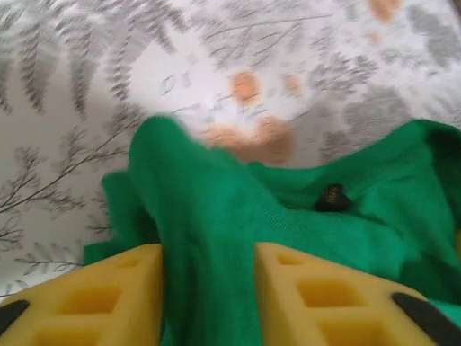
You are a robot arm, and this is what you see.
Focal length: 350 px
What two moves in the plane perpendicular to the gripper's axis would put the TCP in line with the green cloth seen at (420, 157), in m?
0.119 m right and 0.026 m down
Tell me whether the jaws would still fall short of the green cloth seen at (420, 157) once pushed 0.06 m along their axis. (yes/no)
yes
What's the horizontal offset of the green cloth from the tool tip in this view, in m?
0.119 m right
